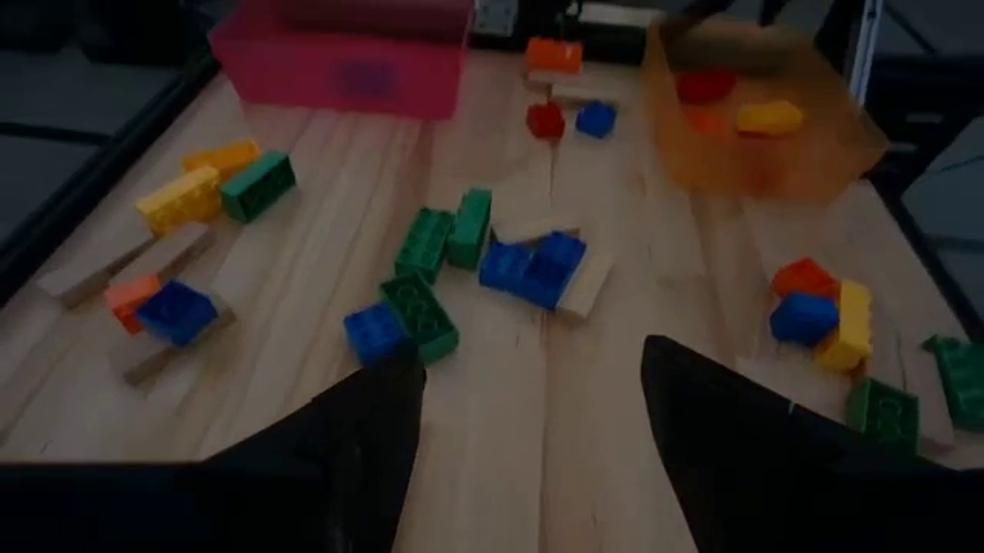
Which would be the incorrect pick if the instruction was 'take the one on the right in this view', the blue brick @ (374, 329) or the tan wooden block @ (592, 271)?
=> The blue brick
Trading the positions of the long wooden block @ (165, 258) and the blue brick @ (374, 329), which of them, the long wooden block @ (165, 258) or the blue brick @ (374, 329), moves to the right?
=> The long wooden block
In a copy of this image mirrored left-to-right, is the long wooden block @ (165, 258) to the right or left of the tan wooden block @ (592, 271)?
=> Right
